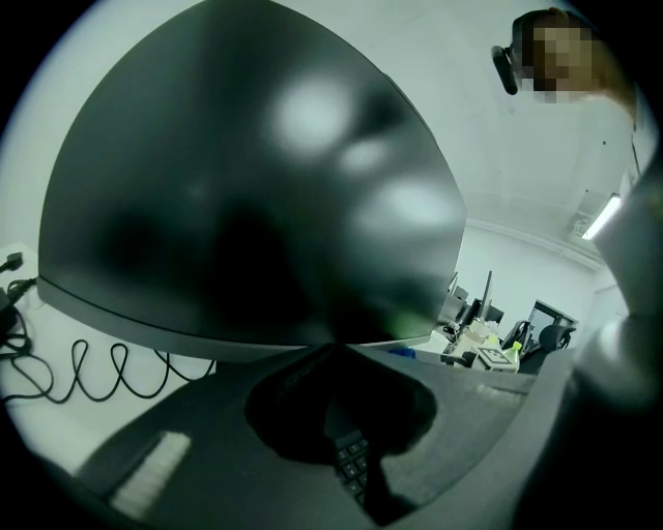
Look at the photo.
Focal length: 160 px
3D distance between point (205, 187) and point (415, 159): 8.5 in
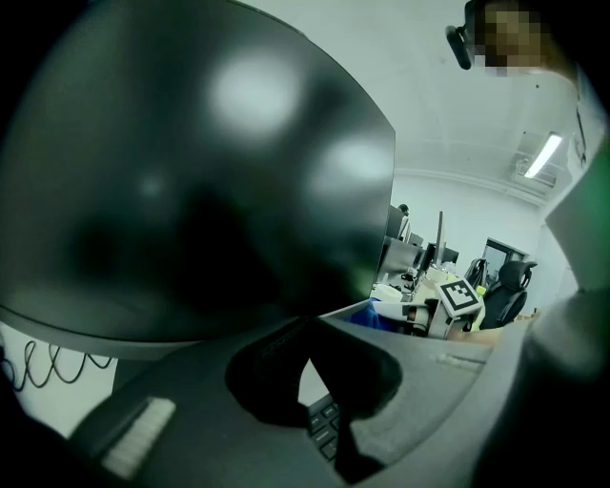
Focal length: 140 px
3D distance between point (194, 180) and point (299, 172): 3.2 in
